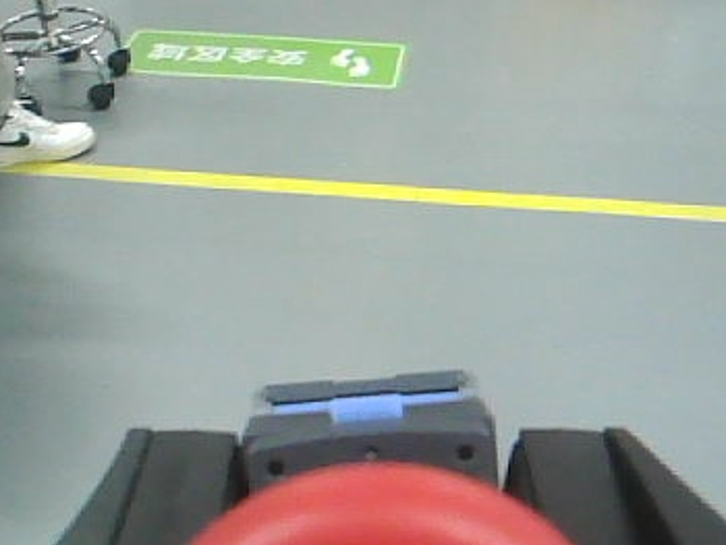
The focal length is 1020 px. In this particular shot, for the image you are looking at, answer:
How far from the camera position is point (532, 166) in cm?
222.4

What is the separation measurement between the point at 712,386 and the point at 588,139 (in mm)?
813

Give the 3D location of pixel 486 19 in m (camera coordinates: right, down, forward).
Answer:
(0.348, -0.718, 2.882)

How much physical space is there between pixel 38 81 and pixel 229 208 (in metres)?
0.80

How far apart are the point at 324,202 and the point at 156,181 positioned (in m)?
0.37

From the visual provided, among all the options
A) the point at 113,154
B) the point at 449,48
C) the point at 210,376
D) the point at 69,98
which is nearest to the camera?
the point at 210,376

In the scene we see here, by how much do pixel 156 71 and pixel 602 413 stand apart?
154.0cm

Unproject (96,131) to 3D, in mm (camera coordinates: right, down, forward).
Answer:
(-616, -327, 2379)

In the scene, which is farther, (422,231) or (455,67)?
(455,67)

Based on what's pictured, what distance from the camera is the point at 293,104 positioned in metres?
2.47

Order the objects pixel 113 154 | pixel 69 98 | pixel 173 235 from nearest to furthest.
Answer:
1. pixel 173 235
2. pixel 113 154
3. pixel 69 98

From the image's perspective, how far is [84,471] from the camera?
60.45 inches

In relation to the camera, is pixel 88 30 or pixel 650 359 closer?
pixel 650 359

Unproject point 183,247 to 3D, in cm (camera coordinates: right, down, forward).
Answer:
(-34.7, -4.9, 198.8)

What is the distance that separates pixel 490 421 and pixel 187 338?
5.493 ft

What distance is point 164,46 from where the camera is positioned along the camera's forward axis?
9.029 feet

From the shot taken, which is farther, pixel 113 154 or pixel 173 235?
pixel 113 154

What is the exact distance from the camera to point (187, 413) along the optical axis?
162.7 cm

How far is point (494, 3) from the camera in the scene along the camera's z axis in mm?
2979

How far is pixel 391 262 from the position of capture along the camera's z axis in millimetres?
1942

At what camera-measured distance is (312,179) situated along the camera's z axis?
86.35 inches

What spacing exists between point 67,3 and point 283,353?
5.688 feet

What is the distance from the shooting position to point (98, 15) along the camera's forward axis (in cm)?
253.0
